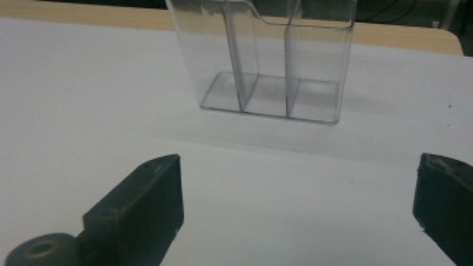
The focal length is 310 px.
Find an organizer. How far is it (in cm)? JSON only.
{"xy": [265, 40], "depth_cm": 21.3}
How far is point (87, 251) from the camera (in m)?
0.063
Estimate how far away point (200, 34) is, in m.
0.222
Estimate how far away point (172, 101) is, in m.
0.294
